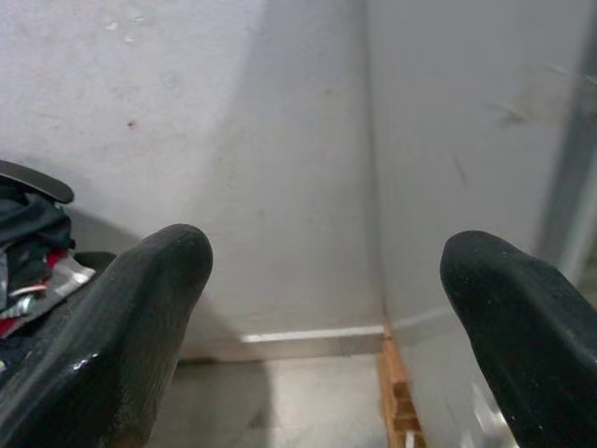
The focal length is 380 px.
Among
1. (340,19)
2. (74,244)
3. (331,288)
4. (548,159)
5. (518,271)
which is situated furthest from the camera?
(331,288)

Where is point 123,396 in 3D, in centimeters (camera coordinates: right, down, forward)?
(-2.8, 2.7, 6.0)

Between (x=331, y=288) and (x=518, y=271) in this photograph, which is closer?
(x=518, y=271)

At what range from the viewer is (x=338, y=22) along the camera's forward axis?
1.772 ft

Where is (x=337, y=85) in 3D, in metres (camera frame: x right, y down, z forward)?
(0.060, -0.219, 0.591)

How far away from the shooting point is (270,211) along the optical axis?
738 mm

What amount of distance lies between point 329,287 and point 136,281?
79.1 centimetres

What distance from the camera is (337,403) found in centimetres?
87.3

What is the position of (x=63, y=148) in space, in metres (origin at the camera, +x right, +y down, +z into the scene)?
(-0.422, -0.138, 0.680)

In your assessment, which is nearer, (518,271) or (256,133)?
(518,271)

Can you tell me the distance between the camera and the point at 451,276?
0.096 meters

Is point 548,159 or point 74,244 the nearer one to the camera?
point 548,159

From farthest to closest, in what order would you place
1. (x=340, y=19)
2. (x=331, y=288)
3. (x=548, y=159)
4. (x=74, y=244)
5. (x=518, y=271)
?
(x=331, y=288), (x=74, y=244), (x=340, y=19), (x=548, y=159), (x=518, y=271)

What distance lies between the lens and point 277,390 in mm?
919

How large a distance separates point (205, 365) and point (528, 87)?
1.001 meters

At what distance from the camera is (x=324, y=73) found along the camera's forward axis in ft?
1.910

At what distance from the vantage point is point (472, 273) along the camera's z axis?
87mm

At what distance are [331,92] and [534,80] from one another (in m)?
0.452

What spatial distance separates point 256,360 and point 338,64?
748 mm

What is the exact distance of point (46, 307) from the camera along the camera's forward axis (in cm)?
55.9

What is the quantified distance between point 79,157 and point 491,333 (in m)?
0.765

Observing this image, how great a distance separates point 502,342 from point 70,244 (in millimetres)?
693

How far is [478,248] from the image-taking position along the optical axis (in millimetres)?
87
